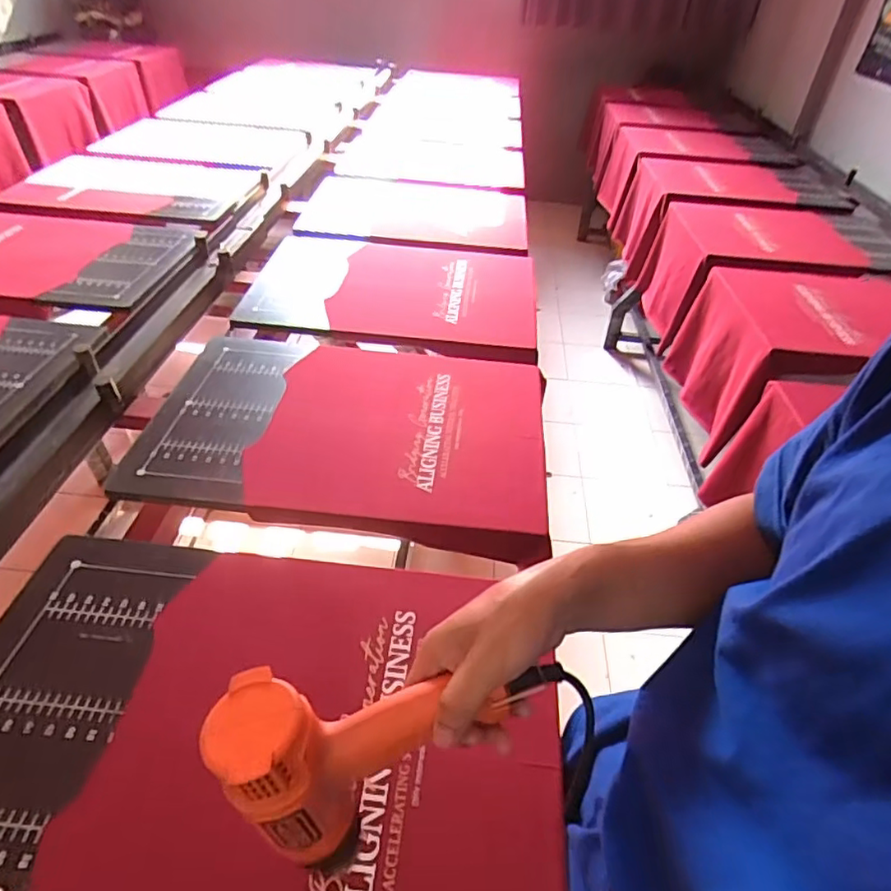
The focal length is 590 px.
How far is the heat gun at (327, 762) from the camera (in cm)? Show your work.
Endpoints: (230, 680), (549, 680)
Physical span ≈ 21.1 cm
Apparent span = 549 − 230 = 319 px
Depth = focal length × physical span ÷ apparent span = 590 × 21.1 ÷ 319 = 39.0 cm
